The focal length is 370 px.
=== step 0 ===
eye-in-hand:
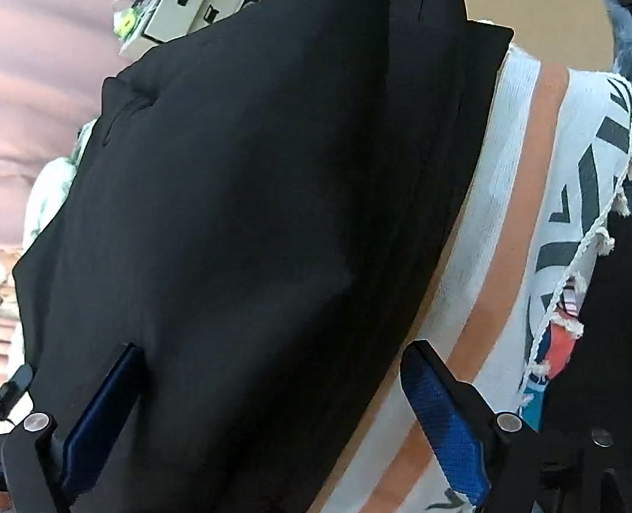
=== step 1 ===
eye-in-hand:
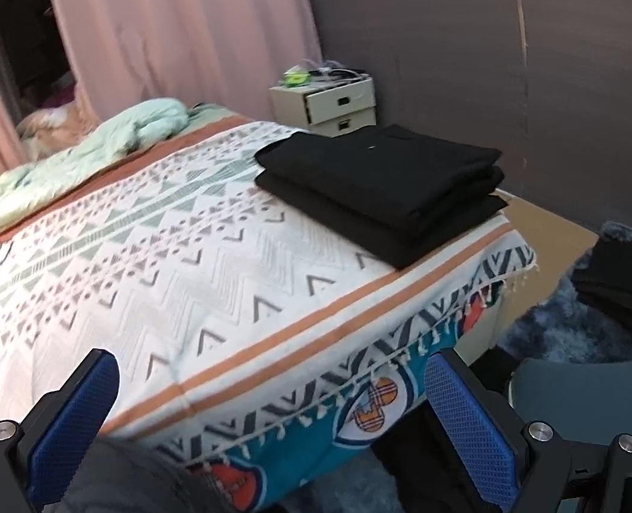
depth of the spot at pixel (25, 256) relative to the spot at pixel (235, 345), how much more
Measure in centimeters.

Just about 34.7 cm.

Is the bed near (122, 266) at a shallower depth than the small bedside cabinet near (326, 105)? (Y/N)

Y.

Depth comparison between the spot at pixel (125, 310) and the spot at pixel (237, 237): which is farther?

The spot at pixel (237, 237) is deeper.

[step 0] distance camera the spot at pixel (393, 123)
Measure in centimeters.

Roughly 11.6 cm.

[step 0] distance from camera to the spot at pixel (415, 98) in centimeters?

About 11.7 cm.

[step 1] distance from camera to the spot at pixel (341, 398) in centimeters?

The depth is 48.5 cm.

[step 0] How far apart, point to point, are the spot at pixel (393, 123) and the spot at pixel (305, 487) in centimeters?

My estimate is 15.0 cm.

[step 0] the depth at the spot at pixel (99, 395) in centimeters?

Approximately 7.5 cm.

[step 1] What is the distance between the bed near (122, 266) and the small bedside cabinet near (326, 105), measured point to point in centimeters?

I'd say 138.3 cm.

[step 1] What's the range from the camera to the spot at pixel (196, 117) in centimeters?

Roughly 158.9 cm from the viewpoint.

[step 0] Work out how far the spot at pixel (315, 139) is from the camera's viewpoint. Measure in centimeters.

It's about 9.4 cm away.

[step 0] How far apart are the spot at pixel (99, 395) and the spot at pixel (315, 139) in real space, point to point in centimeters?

~8.6 cm

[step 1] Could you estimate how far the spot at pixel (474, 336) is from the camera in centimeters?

The spot at pixel (474, 336) sits about 62.6 cm away.

